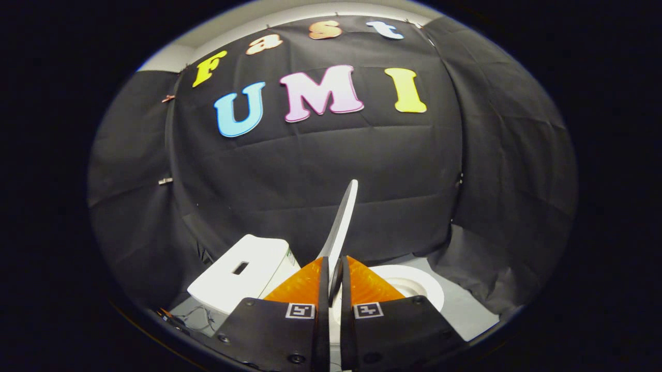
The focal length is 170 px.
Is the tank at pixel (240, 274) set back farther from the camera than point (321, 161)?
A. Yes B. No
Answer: B. No
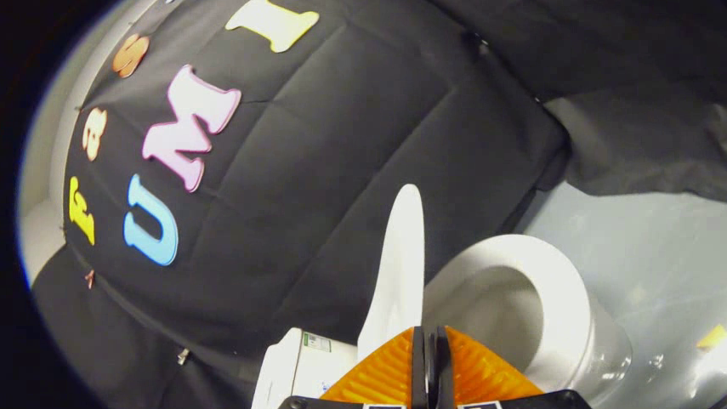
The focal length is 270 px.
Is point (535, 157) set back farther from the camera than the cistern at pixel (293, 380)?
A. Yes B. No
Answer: A. Yes
